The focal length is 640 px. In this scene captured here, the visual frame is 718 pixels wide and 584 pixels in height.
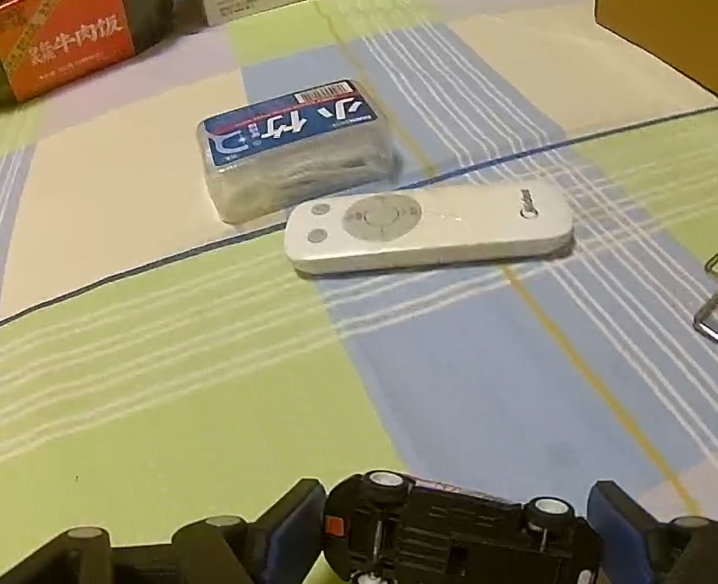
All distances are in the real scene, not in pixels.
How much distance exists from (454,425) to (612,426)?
0.05 metres

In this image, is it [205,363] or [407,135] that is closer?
[205,363]

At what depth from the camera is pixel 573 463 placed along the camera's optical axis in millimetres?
177

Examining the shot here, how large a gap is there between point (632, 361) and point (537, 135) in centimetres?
14.6

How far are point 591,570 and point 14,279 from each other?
0.28 m

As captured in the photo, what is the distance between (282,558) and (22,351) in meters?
0.19

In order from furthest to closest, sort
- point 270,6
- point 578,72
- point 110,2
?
point 270,6, point 110,2, point 578,72

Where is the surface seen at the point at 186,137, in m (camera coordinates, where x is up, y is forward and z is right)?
(0.087, 0.343, -0.099)

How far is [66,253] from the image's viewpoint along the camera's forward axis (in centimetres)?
28.5

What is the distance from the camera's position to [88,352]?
23.7 centimetres

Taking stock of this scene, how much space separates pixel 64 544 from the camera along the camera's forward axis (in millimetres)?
88

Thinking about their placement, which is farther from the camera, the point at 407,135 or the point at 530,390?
the point at 407,135

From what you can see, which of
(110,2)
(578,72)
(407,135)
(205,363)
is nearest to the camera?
(205,363)

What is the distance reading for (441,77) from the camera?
0.36 meters

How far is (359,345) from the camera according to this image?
0.22m

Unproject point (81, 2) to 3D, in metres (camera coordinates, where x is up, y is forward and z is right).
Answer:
(0.202, 0.383, -0.201)

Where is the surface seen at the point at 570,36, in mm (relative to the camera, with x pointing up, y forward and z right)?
(177, 390, 137)

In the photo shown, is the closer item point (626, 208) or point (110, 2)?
point (626, 208)

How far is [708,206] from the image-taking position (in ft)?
0.83

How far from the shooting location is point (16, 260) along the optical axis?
0.945 feet

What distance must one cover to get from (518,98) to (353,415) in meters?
0.21

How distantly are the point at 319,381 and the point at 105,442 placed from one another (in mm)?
80

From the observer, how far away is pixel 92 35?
41.0cm
